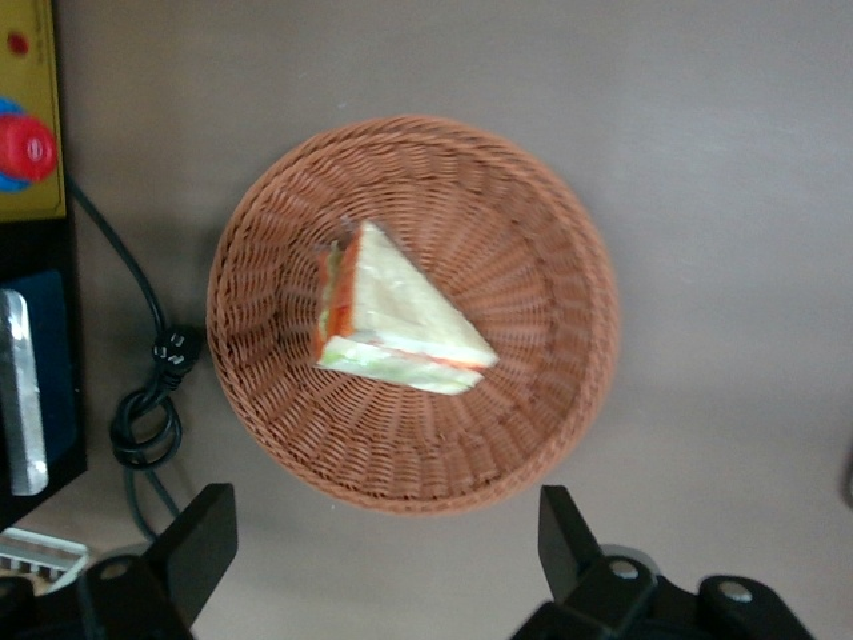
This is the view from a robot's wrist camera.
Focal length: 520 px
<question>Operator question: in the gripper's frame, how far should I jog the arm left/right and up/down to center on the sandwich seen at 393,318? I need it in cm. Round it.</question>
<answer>Left: 1 cm and up: 3 cm.</answer>
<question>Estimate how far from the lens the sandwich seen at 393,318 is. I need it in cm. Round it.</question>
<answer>31 cm.</answer>
